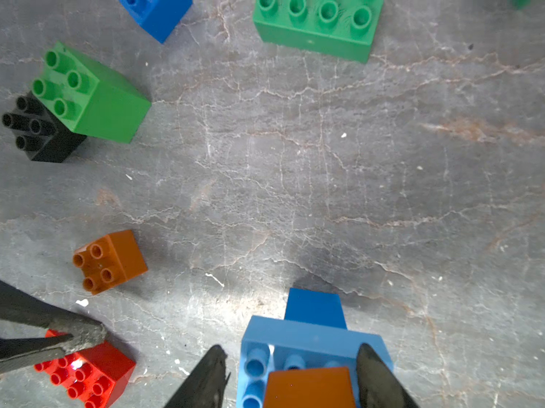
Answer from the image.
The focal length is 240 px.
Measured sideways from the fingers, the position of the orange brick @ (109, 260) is 12 cm to the left.
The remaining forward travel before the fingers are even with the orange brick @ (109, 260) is 7 cm.
